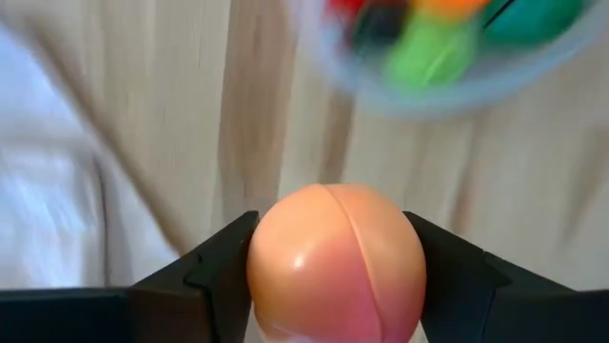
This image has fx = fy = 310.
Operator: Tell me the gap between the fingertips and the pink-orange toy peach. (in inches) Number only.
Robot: 1.5
